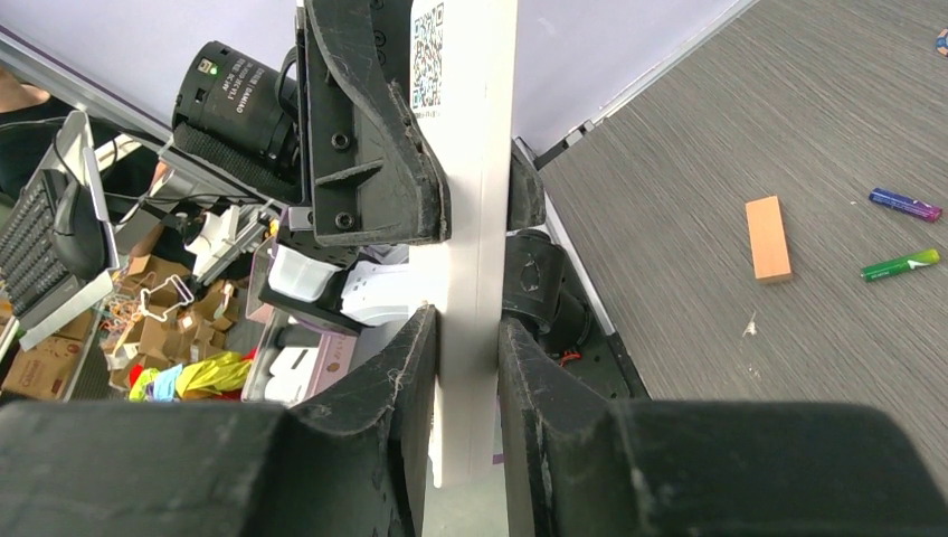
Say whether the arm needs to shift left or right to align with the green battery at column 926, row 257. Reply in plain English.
Aligning the TCP with the green battery at column 926, row 257 requires a shift to the right.
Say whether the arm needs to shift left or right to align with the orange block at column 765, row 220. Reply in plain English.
Aligning the TCP with the orange block at column 765, row 220 requires a shift to the right.
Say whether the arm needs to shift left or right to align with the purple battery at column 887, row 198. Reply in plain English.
Aligning the TCP with the purple battery at column 887, row 198 requires a shift to the right.
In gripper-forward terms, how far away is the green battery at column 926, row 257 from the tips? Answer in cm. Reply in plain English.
Along the gripper's pointing direction, the green battery at column 926, row 257 lies ahead of the fingertips by 13.7 cm.
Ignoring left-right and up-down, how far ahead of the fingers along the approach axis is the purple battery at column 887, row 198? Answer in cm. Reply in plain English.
The along-axis distance from the fingertips to the purple battery at column 887, row 198 works out to 19.1 cm.
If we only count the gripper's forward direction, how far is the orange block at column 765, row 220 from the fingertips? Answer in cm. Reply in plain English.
Looking down the gripper's axis, the fingertips are behind the orange block at column 765, row 220 by 21.1 cm.
